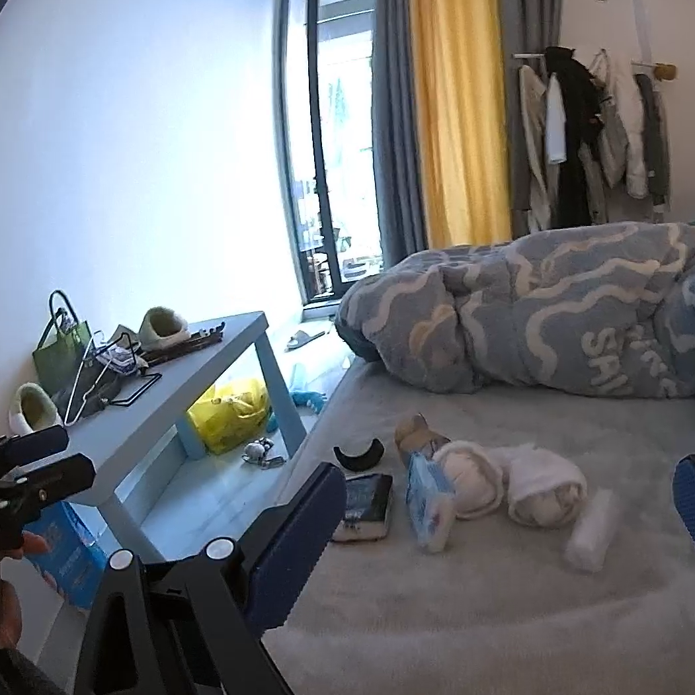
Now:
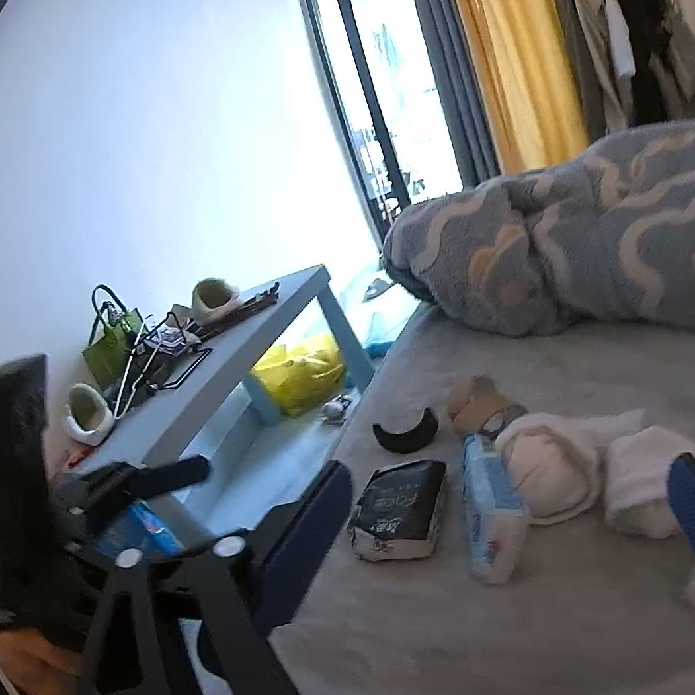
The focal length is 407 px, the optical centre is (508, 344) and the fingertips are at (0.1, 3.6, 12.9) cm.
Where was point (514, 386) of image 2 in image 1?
[440, 427]
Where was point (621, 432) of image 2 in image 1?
[520, 454]
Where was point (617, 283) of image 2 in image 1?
[522, 356]
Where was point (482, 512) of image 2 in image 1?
[428, 497]
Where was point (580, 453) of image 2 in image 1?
[491, 467]
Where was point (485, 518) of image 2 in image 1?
[429, 501]
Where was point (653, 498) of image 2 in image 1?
[540, 491]
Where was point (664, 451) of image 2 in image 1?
[549, 463]
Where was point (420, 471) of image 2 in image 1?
[374, 480]
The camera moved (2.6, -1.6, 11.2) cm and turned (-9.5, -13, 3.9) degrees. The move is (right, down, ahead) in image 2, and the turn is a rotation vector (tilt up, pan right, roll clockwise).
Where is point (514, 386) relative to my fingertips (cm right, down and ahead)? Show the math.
Same point in image 1: (440, 427)
Lens distortion: too large to triangulate
Depth ≈ 35.4 cm
Right of the camera = (x − centre x) × depth ÷ focal length = (514 − 508) × 35.4 ÷ 407 = 0.5 cm
Down from the camera = (y − centre y) × depth ÷ focal length = (386 − 344) × 35.4 ÷ 407 = 3.7 cm
Offset = (right, down, depth) − fingertips = (0.5, 3.7, 35.4) − (0.1, 3.6, 12.9) = (0.4, 0.1, 22.5) cm
Is that point where the fingertips would close? no
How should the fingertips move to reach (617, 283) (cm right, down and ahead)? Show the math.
Same point in image 1: (522, 356)
Lens distortion: small
Without the rotation = (522, 356) rotated by (9.5, 13, -3.9) degrees = (616, 283)
Shift in x = 616 − 617 = -1 px, too small to triangulate
Depth ≈ 36.2 cm
Right of the camera ≈ 10.0 cm
Down from the camera ≈ -5.6 cm
Offset = (right, down, depth) − fingertips = (10.0, -5.6, 36.2) − (0.1, 3.6, 12.9) = (9.9, -9.2, 23.3) cm
Is that point where the fingertips would close? no
